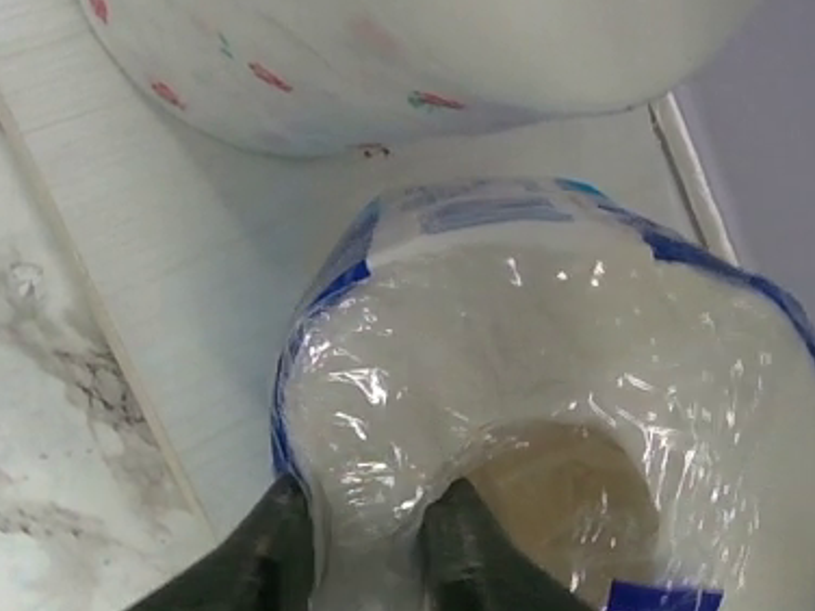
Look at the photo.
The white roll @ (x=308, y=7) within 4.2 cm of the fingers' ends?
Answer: No.
